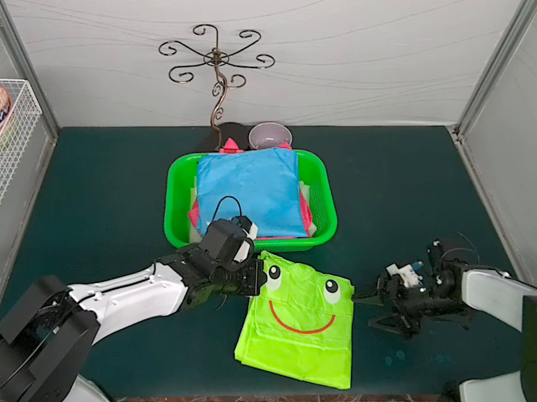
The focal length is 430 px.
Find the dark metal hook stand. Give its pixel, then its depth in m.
(182, 73), 0.873 m
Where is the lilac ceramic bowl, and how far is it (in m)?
(261, 135), 1.145 m
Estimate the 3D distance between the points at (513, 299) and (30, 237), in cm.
97.3
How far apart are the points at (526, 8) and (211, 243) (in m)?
0.875
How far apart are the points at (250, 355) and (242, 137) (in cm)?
54.3
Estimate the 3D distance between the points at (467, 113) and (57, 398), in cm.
119.2
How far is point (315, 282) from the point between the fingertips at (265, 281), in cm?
11.2
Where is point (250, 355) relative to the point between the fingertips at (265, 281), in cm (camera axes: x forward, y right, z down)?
-6.0, -3.2, 12.4
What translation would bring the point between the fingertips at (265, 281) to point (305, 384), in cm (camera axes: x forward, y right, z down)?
-6.1, 7.2, 17.8
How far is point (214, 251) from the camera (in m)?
0.690
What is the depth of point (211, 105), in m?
1.029
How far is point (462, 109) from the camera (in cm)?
122.4
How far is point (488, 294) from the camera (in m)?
0.615
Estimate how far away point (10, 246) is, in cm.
104.8
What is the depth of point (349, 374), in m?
0.812
